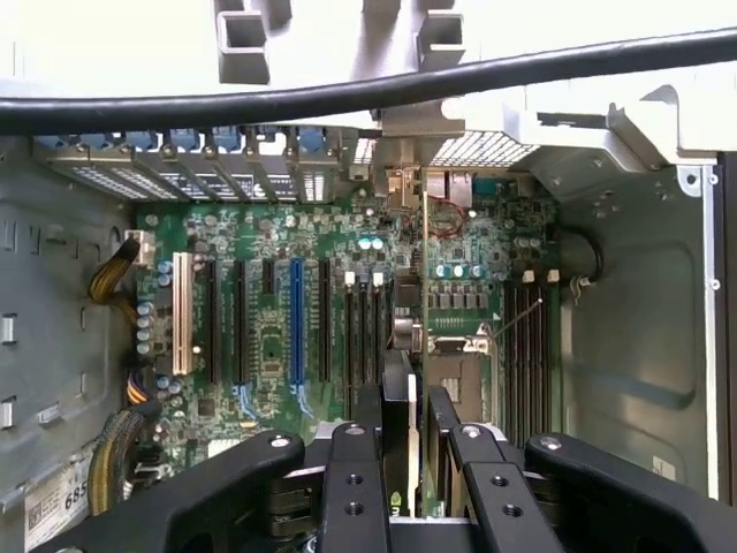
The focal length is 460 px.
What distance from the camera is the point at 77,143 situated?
21.8cm

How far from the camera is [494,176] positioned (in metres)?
0.340

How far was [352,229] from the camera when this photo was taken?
0.343 m

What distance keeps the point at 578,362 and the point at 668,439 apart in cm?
9.7

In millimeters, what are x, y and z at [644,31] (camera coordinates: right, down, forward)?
(241, -218, 391)

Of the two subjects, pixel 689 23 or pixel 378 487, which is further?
pixel 689 23

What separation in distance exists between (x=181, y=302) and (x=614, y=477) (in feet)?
0.956

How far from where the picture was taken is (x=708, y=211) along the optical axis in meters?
0.212

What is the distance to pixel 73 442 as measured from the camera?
25.7 cm

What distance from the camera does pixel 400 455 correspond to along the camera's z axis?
5.25 inches

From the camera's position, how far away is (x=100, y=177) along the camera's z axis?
0.833ft

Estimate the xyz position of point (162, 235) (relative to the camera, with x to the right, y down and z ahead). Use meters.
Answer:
(-0.150, -0.034, 0.330)

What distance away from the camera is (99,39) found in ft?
1.109

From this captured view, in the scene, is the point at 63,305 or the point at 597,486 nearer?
the point at 597,486

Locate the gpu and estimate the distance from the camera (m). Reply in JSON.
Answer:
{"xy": [397, 370], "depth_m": 0.145}

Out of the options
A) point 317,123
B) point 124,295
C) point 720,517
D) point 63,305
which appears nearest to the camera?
point 720,517

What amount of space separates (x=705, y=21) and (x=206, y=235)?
464 millimetres

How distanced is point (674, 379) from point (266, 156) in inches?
9.59
